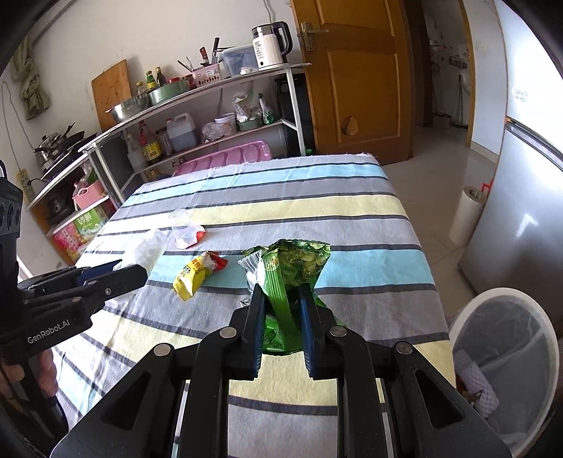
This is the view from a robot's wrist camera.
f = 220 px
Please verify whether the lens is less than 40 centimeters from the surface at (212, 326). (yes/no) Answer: Yes.
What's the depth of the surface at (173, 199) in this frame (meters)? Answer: 0.39 meters.
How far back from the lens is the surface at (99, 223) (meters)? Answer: The depth is 0.97 meters.
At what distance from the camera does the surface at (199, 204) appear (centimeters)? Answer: I'd say 35 centimeters.
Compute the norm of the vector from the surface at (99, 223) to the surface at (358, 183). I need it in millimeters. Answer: Around 1376 millimeters, point to point.
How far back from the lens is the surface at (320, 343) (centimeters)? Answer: Roughly 7 centimeters.
